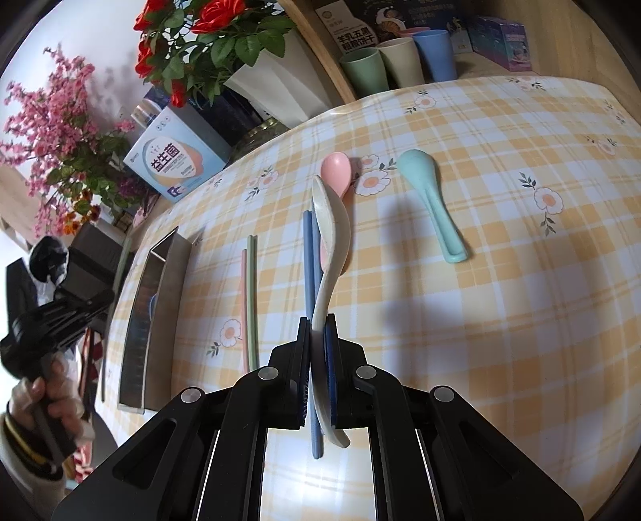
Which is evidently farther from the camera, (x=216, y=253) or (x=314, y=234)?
(x=216, y=253)

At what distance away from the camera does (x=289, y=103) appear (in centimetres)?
35.9

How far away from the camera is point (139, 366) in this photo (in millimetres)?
276

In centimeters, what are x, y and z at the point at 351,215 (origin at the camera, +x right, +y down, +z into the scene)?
(3.4, -4.9, 23.3)

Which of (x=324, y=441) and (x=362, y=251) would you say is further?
(x=362, y=251)

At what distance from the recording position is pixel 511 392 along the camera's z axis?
0.322 ft

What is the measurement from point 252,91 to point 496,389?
48.7 centimetres

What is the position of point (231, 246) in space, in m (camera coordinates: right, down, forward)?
(-0.111, -0.026, 0.312)

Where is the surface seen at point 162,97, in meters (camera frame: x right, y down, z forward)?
(-0.434, -0.476, 0.473)

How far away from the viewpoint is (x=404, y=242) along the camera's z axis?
19.0cm

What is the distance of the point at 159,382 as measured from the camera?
22.7 cm

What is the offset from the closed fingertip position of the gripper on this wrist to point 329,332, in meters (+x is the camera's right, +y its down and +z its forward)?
(0.005, -0.008, -0.024)

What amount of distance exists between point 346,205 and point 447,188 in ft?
0.333

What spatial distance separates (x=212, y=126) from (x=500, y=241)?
690mm

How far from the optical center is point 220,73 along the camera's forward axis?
10.89 inches

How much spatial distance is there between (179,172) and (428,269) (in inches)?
27.01

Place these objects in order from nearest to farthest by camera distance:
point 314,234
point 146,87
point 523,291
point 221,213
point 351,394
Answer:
1. point 351,394
2. point 523,291
3. point 314,234
4. point 221,213
5. point 146,87

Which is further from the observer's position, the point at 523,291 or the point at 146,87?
the point at 146,87

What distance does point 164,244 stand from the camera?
14.80 inches

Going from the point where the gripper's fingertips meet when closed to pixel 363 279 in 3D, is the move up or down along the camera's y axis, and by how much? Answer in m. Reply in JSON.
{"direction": "up", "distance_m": 0.026}

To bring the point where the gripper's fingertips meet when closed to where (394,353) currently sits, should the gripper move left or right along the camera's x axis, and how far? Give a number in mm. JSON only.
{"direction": "right", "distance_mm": 50}

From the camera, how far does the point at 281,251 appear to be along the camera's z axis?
25.6cm

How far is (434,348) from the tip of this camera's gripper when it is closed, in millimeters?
77

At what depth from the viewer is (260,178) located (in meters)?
0.374

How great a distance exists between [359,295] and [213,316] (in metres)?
0.171

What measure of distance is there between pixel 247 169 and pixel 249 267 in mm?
241

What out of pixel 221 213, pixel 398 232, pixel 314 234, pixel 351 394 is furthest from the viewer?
pixel 221 213
